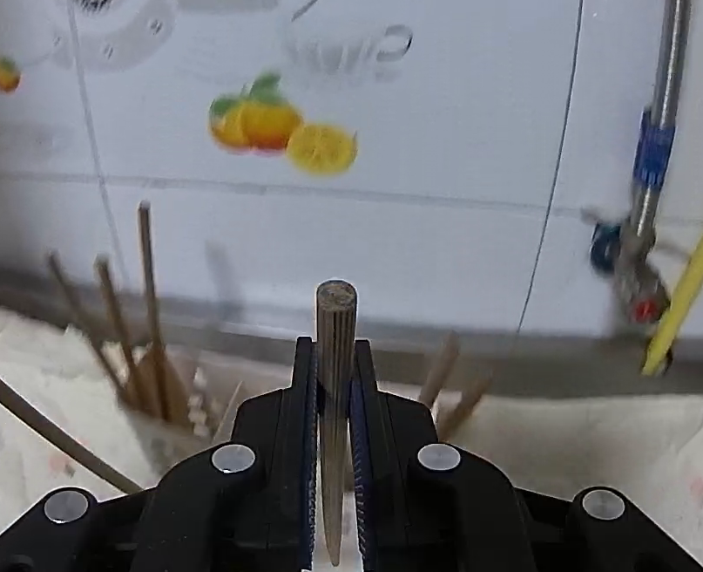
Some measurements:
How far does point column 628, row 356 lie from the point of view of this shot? 0.394 meters
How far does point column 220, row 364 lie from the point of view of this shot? 0.351 meters
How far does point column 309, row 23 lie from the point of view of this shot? 0.290 meters
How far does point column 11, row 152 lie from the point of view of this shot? 0.375 meters
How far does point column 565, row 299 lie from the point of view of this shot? 0.391 meters
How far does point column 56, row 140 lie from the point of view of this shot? 0.363 meters
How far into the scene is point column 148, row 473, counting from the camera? 0.425 meters
